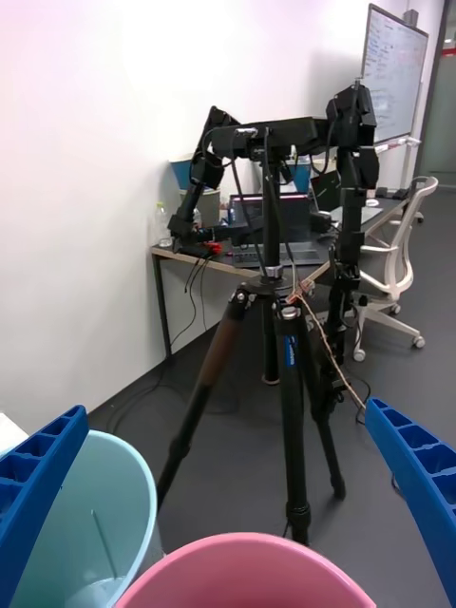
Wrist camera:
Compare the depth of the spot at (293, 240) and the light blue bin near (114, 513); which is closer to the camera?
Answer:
The light blue bin near (114, 513).
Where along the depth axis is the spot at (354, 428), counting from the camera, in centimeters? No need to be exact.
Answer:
Roughly 164 centimeters.
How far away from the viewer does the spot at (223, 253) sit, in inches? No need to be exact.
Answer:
Roughly 65 inches.
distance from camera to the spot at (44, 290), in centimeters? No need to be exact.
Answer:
Roughly 140 centimeters.
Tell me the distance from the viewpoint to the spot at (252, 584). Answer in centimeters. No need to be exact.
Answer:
Roughly 24 centimeters.
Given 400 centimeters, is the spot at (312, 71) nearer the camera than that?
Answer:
Yep.
